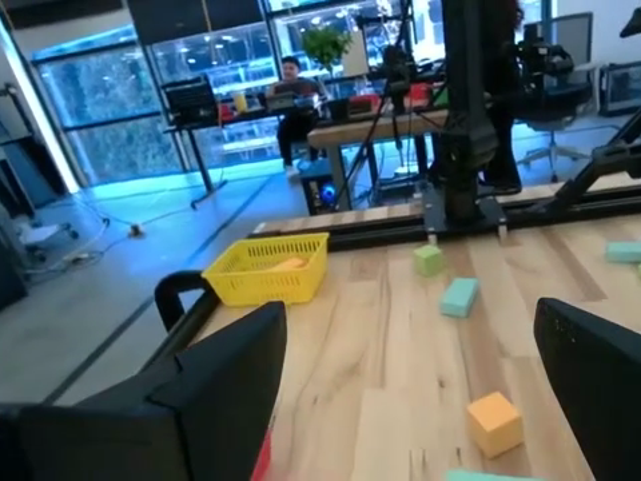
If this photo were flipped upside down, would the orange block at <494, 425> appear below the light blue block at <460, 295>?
no
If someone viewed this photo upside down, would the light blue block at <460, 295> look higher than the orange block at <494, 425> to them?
no
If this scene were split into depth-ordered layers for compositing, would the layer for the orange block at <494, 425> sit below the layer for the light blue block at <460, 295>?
no
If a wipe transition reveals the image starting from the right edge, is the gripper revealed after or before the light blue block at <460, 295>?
after
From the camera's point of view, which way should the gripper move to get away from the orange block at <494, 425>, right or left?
left
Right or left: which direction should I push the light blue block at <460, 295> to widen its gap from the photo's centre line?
right
